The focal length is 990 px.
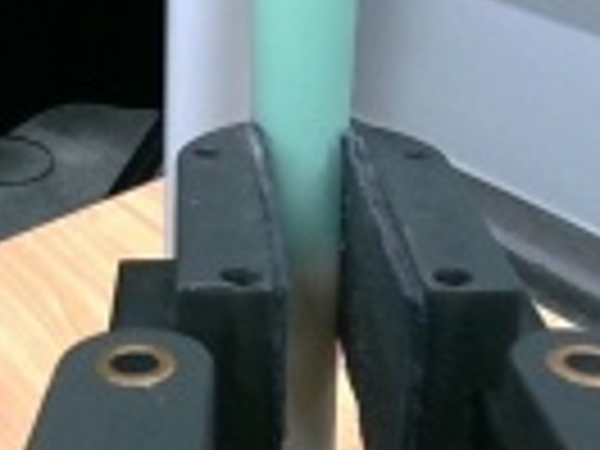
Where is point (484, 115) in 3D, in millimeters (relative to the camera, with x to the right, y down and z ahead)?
(326, -199, 1797)

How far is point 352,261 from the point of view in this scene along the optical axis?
0.098 m

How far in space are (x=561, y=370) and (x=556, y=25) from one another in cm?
164.5

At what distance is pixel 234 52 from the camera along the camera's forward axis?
19.5 centimetres

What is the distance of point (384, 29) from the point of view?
1.886 m

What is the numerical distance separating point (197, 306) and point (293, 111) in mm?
27

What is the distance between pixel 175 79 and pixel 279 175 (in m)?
0.107

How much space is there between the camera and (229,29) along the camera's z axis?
0.193 metres

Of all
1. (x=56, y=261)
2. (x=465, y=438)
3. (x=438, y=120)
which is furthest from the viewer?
(x=438, y=120)

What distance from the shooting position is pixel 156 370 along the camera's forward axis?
7.0 centimetres

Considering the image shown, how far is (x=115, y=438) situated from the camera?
0.206 feet

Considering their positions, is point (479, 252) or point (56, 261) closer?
point (479, 252)

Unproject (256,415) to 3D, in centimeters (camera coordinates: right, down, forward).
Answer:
(-0.4, 1.5, 8.0)

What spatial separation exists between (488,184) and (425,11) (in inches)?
13.27

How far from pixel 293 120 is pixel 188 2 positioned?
10.5cm

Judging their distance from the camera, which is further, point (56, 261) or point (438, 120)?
point (438, 120)

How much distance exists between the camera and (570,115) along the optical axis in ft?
5.495

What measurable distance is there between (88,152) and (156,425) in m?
1.994

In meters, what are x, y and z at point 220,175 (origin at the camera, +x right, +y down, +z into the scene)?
(-0.008, -0.005, 0.093)

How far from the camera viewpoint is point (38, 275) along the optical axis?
0.646 metres

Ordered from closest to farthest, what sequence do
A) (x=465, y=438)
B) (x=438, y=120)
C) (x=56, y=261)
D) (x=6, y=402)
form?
(x=465, y=438) → (x=6, y=402) → (x=56, y=261) → (x=438, y=120)

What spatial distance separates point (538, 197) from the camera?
1.781 m
